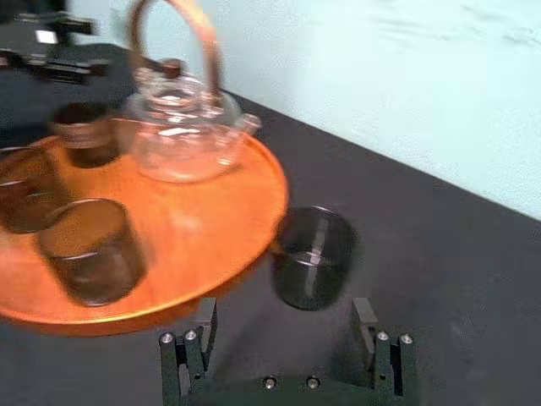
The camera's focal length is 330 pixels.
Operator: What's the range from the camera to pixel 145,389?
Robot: 22.0 centimetres
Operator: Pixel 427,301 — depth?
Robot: 28.1 centimetres
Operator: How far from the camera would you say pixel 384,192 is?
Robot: 39.6 centimetres
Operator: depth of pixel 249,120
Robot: 33.9 centimetres
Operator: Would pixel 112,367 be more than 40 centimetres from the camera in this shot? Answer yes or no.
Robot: No
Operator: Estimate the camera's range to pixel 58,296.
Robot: 26.8 centimetres
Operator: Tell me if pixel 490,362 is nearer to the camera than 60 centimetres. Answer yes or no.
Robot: Yes
